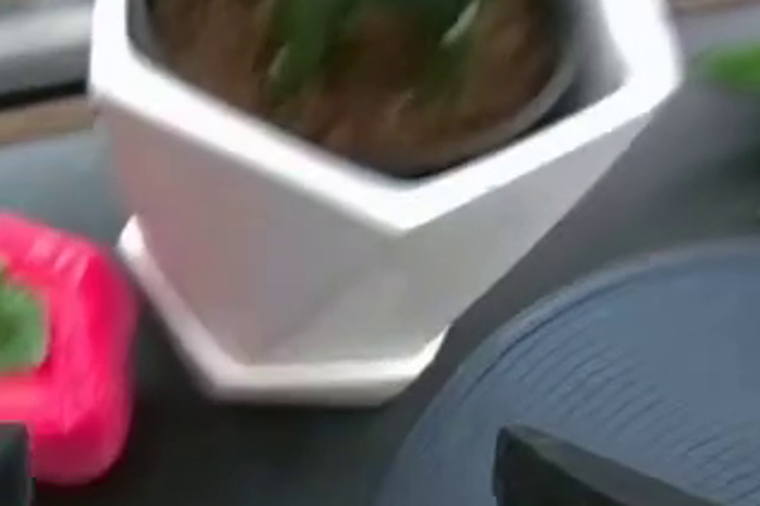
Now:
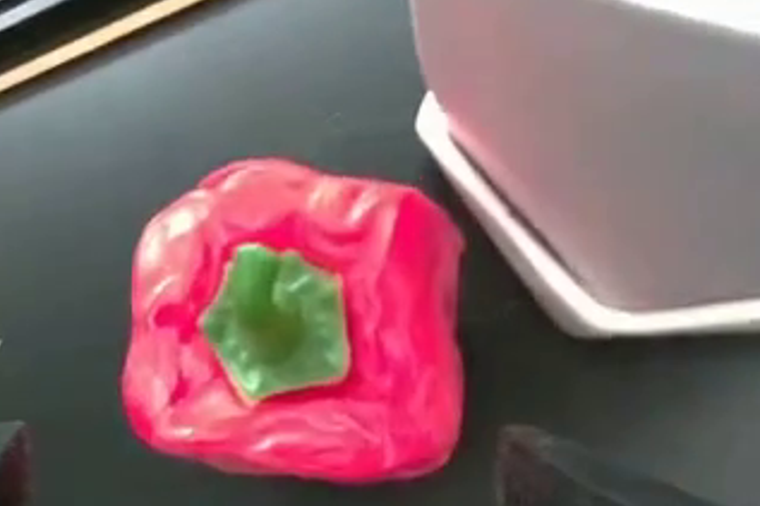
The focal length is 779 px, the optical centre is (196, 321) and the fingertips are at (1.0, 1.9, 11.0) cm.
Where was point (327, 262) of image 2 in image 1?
[39, 286]
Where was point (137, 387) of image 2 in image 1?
out of view
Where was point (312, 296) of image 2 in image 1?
[27, 307]
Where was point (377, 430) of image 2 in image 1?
[59, 403]
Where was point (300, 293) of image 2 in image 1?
[19, 304]
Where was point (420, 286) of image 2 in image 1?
[98, 313]
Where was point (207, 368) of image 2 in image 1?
out of view
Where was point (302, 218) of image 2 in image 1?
[26, 256]
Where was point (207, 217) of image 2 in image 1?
out of view
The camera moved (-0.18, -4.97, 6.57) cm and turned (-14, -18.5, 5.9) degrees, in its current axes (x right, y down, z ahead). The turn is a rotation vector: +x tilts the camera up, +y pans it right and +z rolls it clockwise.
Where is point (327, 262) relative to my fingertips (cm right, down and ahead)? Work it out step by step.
Match in image 1: (39, 286)
Lens distortion: small
Without the rotation = (39, 286) rotated by (14, 18.5, -5.9) degrees = (280, 93)
Shift in y = 93 - 262 = -169 px
Pixels from centre = 93 - 321 = -228 px
Depth = (focal length * move down - pixels from centre * move ahead) / shift = (779 * (-4.97) - (-228) * 6.57) / (-169) = (-3871.63 - (-1497.96)) / (-169) = -2373.67 / (-169) = 14.0 cm
Right of the camera = (x - centre x) * depth / focal length = (327 - 196) * 14.0 / 779 = 2.4 cm
Down from the camera = (y - centre y) * depth / focal length = (262 - 321) * 14.0 / 779 = -1.1 cm
From the fingertips = (right, down, depth) - fingertips = (2.4, -1.1, 14.0) - (1.0, 1.9, 11.0) = (1.4, -3.0, 3.0) cm
Between the fingers? no
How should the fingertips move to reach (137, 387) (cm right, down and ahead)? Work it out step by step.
Match in image 1: out of view, so can't triangulate
Depth: about 15.4 cm
Right of the camera = (x - centre x) * depth / focal length = (137 - 196) * 15.4 / 779 = -1.2 cm
Down from the camera = (y - centre y) * depth / focal length = (387 - 321) * 15.4 / 779 = 1.3 cm
From the fingertips = (right, down, depth) - fingertips = (-1.2, 1.3, 15.4) - (1.0, 1.9, 11.0) = (-2.2, -0.6, 4.4) cm
Between the fingers? no
